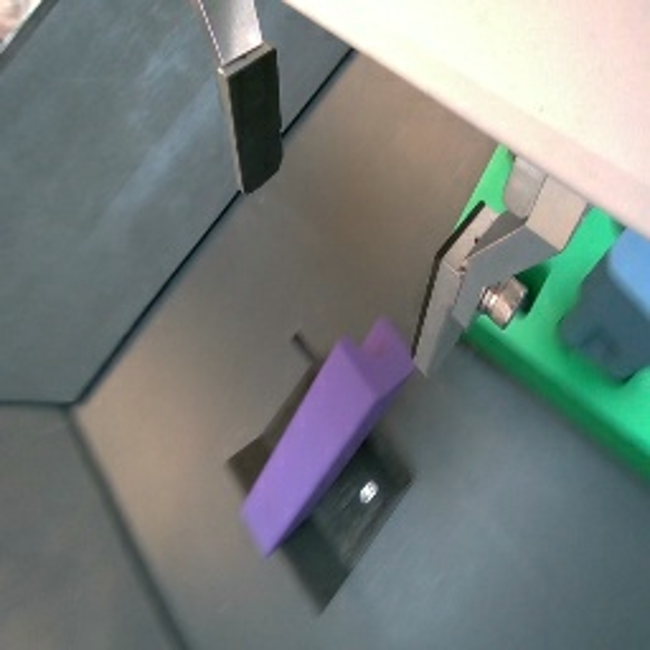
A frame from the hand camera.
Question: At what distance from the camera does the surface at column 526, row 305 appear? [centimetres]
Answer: About 33.5 centimetres from the camera.

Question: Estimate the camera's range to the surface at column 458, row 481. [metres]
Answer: Roughly 0.330 metres.

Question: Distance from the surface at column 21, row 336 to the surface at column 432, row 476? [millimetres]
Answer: Roughly 416 millimetres.

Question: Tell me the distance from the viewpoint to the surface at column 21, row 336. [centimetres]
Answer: Its depth is about 40.1 centimetres.

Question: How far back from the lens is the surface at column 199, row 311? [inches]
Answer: 16.6 inches.

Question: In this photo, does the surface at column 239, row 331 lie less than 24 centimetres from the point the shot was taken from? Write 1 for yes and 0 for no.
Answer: 0

